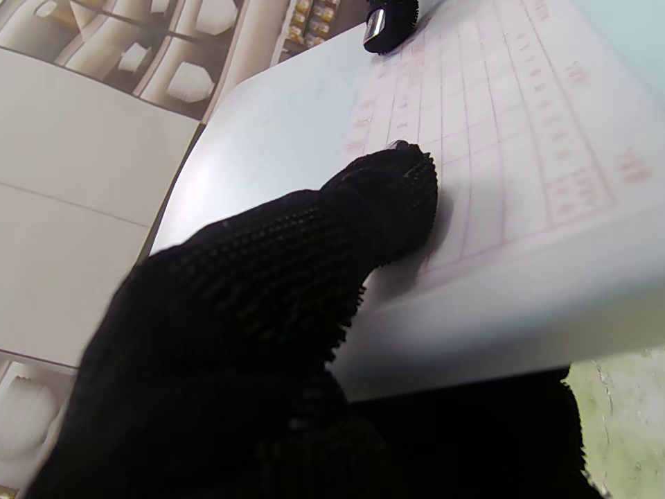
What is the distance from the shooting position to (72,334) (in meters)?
0.541

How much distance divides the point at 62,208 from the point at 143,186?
12.6 centimetres

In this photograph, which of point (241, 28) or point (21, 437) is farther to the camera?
point (241, 28)

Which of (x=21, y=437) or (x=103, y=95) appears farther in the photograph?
(x=103, y=95)

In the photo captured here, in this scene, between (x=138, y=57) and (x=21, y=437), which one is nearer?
(x=21, y=437)

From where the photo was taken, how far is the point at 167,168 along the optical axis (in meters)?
0.666

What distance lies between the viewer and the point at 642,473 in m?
0.143

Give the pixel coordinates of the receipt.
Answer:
(506, 126)

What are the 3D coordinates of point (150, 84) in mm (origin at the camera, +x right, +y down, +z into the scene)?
(-345, -311, 702)

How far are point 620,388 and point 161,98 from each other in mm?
776

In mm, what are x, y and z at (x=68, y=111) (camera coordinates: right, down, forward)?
(-459, -240, 637)

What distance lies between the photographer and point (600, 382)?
0.556 ft

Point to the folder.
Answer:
[644, 57]

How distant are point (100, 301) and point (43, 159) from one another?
0.850 feet

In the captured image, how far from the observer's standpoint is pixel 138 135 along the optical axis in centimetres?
66.5

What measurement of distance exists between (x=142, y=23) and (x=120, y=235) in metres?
0.448

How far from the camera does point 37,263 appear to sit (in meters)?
0.555

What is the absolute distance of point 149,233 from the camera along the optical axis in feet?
2.037

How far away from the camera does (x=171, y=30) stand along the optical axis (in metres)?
0.744
